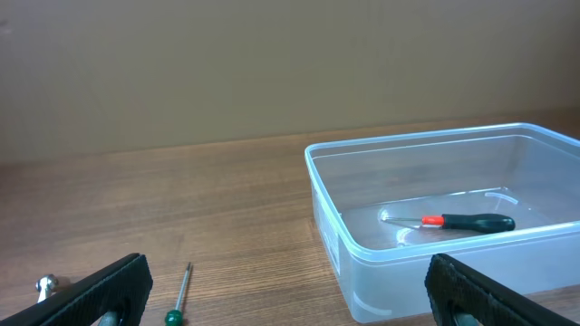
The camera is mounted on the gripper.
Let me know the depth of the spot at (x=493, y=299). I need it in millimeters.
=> 66
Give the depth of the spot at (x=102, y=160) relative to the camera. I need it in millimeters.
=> 559
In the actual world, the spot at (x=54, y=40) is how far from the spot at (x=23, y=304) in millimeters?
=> 419
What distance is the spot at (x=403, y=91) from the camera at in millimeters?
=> 634
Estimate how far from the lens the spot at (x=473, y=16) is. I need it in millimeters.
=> 583
